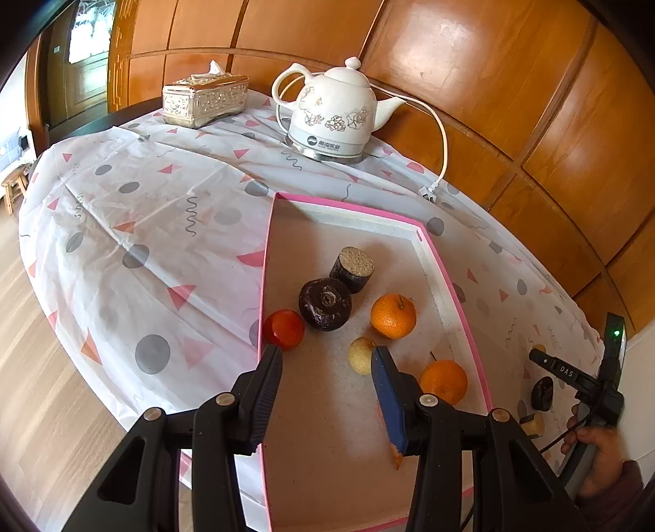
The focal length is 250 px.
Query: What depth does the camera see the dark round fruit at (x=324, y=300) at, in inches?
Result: 7.5
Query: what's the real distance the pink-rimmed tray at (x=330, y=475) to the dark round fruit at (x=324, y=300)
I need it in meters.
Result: 0.129
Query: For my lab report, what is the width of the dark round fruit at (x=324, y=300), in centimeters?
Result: 4.0
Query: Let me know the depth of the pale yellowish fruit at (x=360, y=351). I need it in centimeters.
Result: 17.3
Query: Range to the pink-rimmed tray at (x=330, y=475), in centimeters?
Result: 13.3
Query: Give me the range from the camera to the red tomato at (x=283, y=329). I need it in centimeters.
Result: 16.4
